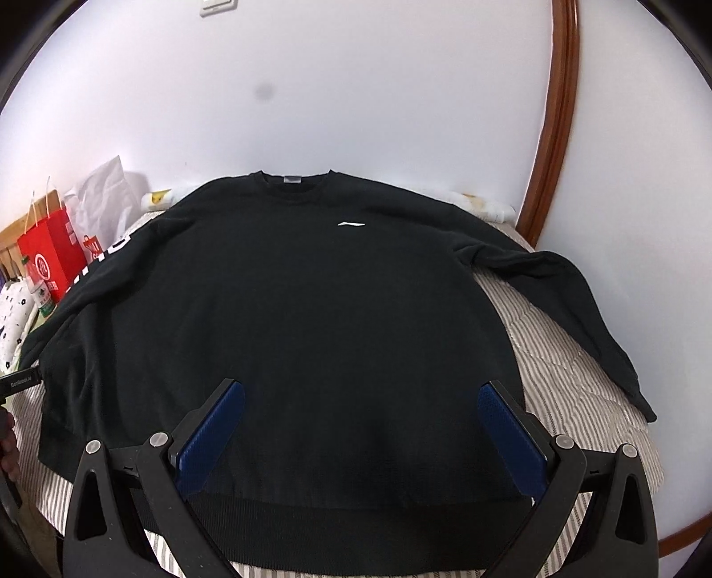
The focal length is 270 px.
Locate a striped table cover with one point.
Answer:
(570,383)

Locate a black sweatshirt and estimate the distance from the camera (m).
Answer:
(312, 320), 0.258 m

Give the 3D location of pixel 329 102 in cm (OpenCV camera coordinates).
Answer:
(-6.9, -41.1, 46.4)

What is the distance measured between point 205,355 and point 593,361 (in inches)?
17.12

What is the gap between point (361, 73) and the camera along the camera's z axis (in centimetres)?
43.1

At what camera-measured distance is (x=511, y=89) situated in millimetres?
448

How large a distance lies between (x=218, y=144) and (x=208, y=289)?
0.414m

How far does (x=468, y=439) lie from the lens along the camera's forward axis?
0.566 feet

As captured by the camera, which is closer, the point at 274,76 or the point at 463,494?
the point at 463,494

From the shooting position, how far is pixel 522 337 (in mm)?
274

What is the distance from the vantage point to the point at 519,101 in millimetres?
466

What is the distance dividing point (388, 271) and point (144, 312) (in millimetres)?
294

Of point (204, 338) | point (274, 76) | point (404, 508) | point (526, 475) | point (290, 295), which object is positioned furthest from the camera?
point (274, 76)

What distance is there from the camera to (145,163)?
456 mm

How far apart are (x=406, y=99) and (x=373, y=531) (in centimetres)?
67.4

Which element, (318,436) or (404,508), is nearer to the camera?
(404,508)

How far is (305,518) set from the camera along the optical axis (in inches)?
4.90

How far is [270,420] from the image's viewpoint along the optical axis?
17.6 centimetres

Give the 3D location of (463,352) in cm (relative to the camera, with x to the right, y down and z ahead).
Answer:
(9.3, 4.9, 23.9)
